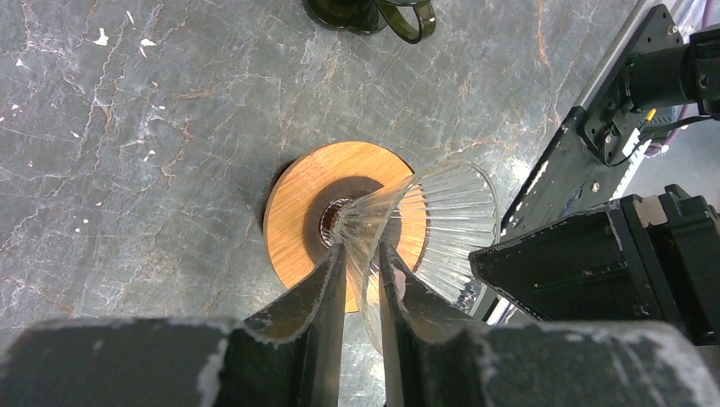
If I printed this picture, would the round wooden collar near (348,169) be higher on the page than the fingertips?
Yes.
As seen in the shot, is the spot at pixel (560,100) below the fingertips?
No.
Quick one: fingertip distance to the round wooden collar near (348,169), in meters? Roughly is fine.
0.07m.
